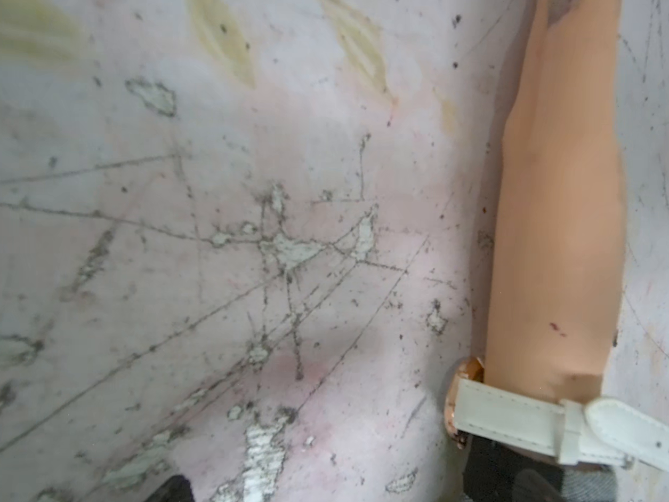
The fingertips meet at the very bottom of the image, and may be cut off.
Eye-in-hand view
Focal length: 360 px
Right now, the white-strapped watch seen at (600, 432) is 0.07 meters from the gripper tips.
